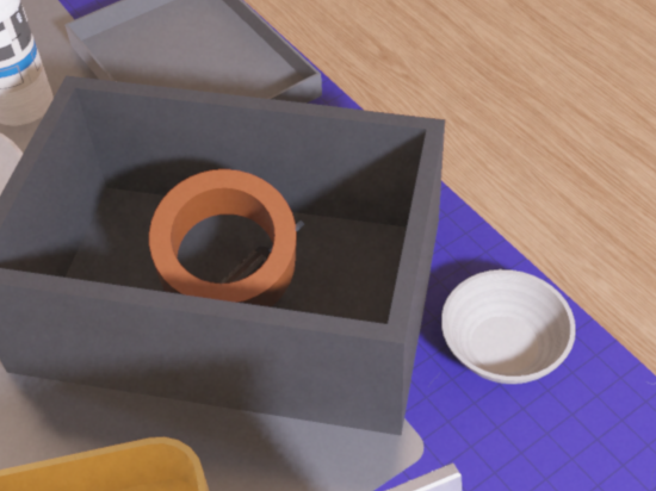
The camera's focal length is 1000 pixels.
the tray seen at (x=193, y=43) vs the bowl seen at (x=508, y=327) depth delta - 8.7 inches.
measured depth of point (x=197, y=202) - 29.7 inches.
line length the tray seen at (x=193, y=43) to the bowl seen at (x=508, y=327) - 17.2 inches.
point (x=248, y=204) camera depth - 30.1 inches.
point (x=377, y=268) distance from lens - 31.7 inches.
